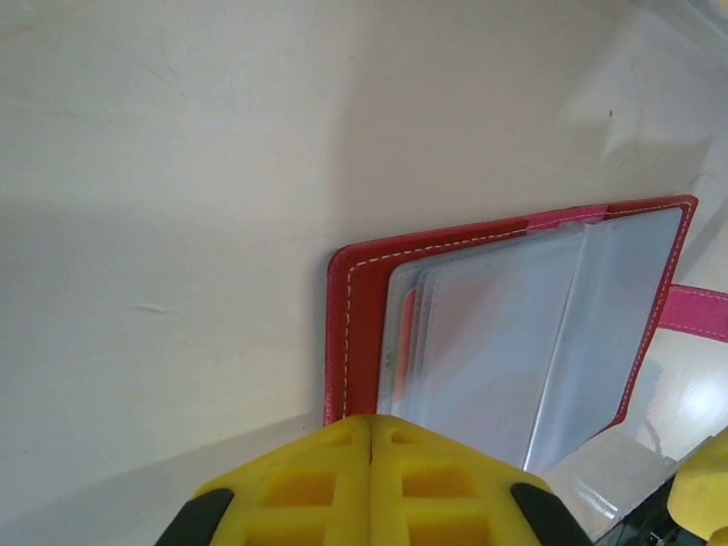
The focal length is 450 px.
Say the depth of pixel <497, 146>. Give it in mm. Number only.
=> 103
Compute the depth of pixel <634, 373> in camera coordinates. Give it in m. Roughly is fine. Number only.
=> 0.20
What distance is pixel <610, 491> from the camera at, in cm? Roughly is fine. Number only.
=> 26
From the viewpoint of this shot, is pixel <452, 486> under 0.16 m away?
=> yes
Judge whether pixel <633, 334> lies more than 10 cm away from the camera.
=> yes
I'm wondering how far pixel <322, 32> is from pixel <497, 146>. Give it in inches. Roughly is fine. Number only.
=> 2
